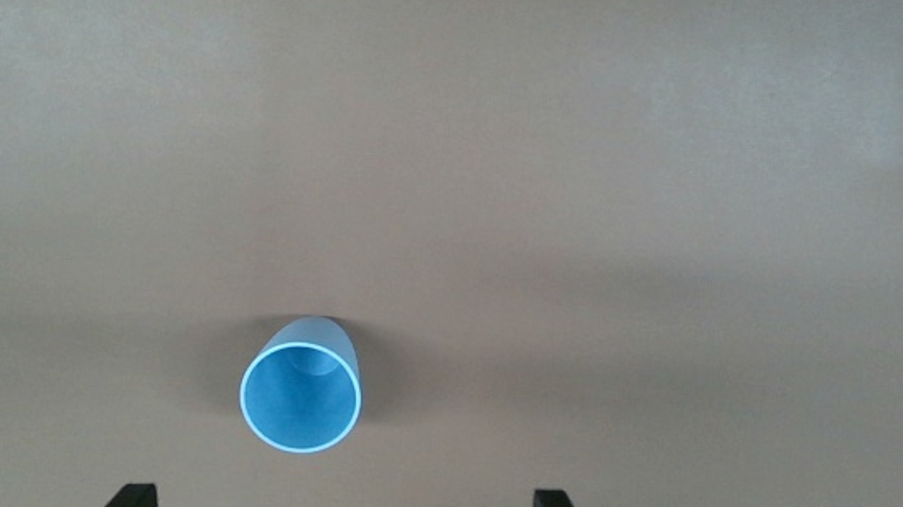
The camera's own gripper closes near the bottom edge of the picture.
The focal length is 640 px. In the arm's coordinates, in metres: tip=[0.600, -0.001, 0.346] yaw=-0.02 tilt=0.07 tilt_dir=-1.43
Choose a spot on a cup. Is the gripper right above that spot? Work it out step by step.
Cup: pixel (299, 395)
Going straight down, the gripper lands at: (370, 265)
Error right in the image ≈ -0.055 m
Error up in the image ≈ -0.095 m
Image right, in the arm's axes = (cos(yaw), sin(yaw)) = (cos(-0.02), sin(-0.02)) = (1.000, -0.020)
Image up, in the arm's axes = (-sin(yaw), cos(yaw)) = (0.020, 1.000)
Move = error right * image right + error up * image up = -0.055 * (1.000, -0.020) + (-0.095) * (0.020, 1.000) = (-0.057, -0.094) m
Goal = tip + move = (0.600, -0.001) + (-0.057, -0.094) = (0.543, -0.095) m
Length of the move = sqrt((-0.057)^2 + (-0.094)^2) = 0.110 m
Lined up (within 0.02 m)? 0.110 >= 0.02, so no
